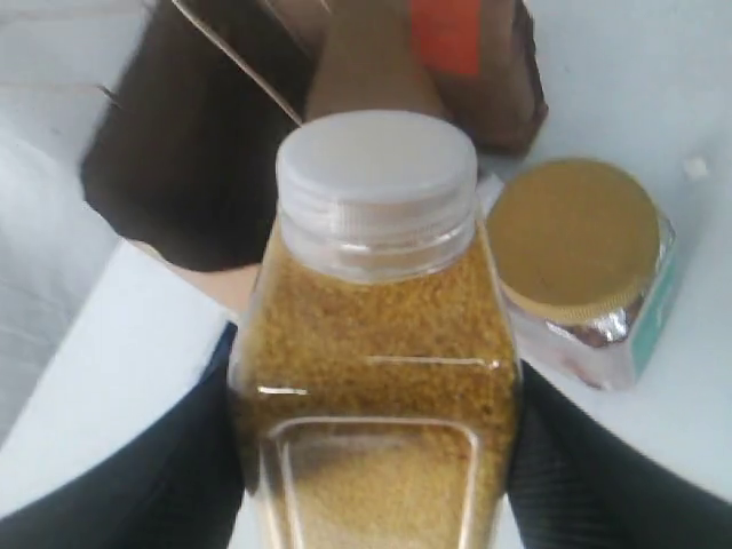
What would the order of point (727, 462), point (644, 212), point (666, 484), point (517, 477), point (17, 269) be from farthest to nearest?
1. point (17, 269)
2. point (727, 462)
3. point (644, 212)
4. point (517, 477)
5. point (666, 484)

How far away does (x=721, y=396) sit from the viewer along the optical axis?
15.54 inches

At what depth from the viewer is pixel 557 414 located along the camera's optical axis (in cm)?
9.1

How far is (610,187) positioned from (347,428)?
279 mm

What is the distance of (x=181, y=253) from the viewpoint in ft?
1.017

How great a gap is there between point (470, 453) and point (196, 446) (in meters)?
0.045

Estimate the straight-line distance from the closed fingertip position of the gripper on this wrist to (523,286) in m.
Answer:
0.214

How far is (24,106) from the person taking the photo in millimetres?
652

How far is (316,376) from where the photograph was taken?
3.67 inches

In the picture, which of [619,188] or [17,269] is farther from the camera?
[17,269]

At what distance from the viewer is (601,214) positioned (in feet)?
1.033

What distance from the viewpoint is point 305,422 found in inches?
3.74

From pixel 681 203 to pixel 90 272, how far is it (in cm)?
71.9

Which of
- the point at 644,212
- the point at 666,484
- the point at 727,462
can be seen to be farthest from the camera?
the point at 727,462

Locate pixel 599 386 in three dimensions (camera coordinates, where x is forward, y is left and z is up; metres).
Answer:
(0.417, -0.173, -0.100)

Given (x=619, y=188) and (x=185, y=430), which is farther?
(x=619, y=188)

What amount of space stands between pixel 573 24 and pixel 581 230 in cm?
37.3

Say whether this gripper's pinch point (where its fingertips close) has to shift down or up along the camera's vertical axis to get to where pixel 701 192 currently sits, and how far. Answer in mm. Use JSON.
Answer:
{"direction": "up", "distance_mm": 77}

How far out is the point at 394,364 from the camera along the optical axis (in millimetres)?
92

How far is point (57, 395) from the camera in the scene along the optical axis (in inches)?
26.19

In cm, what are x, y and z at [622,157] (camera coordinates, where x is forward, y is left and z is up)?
(50.1, -22.8, 8.1)

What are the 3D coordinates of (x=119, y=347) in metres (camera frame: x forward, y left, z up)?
(0.658, 0.284, -0.114)

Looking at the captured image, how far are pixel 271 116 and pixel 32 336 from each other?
0.541m

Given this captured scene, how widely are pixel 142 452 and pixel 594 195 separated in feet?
0.972

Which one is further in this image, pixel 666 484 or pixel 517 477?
pixel 517 477

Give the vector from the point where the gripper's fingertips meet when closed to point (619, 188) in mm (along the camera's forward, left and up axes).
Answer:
(197, -141, 66)

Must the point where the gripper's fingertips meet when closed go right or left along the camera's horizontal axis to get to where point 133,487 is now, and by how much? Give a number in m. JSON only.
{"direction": "left", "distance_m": 0.031}
